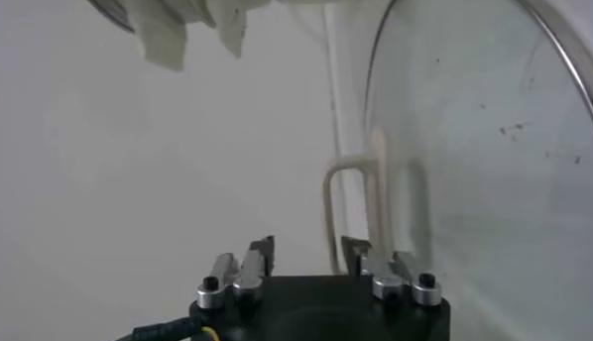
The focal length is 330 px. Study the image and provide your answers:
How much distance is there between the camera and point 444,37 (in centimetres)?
18.1

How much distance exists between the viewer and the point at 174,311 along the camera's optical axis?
0.627 metres

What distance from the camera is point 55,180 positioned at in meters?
0.593

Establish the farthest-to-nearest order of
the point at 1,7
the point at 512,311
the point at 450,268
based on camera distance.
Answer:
1. the point at 1,7
2. the point at 450,268
3. the point at 512,311

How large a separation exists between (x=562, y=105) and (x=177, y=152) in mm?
570

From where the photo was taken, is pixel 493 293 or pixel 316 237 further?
pixel 316 237

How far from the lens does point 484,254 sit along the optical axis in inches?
6.74

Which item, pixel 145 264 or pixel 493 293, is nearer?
pixel 493 293

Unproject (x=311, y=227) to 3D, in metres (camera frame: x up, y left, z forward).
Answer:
(-0.106, -0.028, 0.610)

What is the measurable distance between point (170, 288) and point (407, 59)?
1.943 feet

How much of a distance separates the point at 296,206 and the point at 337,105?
0.649 ft

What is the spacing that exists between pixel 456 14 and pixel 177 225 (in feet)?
1.857

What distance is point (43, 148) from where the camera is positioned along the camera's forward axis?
23.02 inches

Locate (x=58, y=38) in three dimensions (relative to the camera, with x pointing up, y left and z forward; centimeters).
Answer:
(23.3, 42.1, 56.1)

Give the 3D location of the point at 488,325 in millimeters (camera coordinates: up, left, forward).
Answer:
(-82, -101, 172)

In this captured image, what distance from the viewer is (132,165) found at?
592mm

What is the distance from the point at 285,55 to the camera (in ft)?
1.884

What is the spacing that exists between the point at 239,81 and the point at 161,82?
14.0 cm

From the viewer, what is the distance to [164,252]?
61.3 centimetres

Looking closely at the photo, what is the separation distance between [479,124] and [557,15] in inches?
2.31

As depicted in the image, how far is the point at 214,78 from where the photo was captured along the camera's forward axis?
577 mm

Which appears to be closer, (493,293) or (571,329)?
(571,329)

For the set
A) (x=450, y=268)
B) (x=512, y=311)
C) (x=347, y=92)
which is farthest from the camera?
(x=347, y=92)
